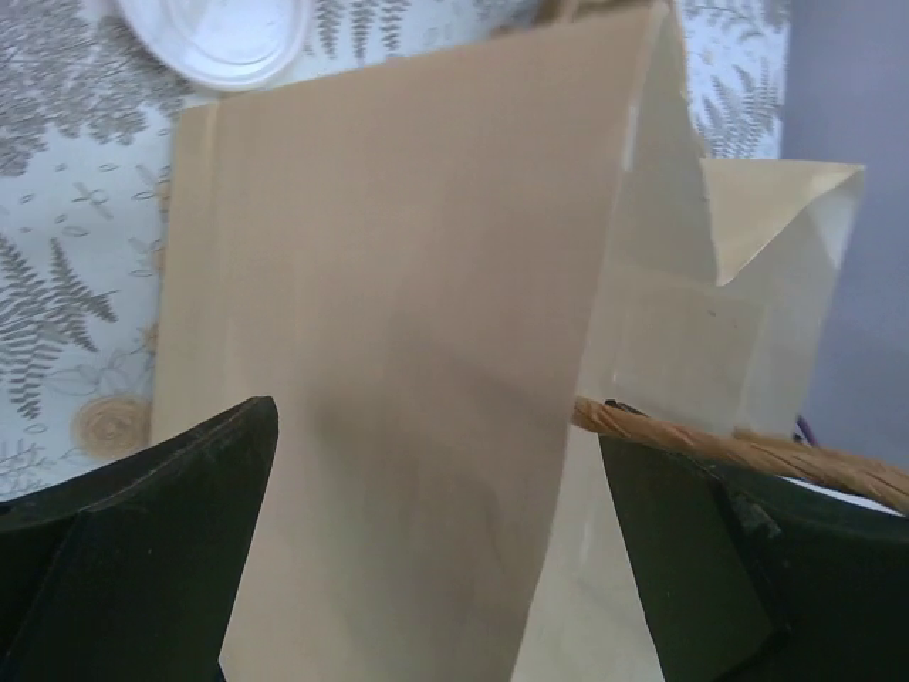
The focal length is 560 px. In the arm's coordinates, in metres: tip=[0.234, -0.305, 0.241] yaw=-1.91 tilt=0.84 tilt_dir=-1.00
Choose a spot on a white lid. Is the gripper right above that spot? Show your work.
White lid: at (225, 43)
Where the gripper would land: (231, 298)
Error right in the image ≈ 0.003 m
Error up in the image ≈ 0.132 m
Image right, in the arm's axes = (cos(yaw), sin(yaw)) = (cos(-1.91), sin(-1.91)) = (-0.333, -0.943)
Image up, in the arm's axes = (-sin(yaw), cos(yaw)) = (0.943, -0.333)
Move = error right × image right + error up × image up = 0.003 × (-0.333, -0.943) + 0.132 × (0.943, -0.333) = (0.123, -0.047) m
Target = tip + move = (0.234, -0.305) + (0.123, -0.047) = (0.357, -0.352) m
Length of the move = √(0.123² + (-0.047)²) = 0.132 m
Lined up (within 0.02 m)? 0.132 ≥ 0.02, so no
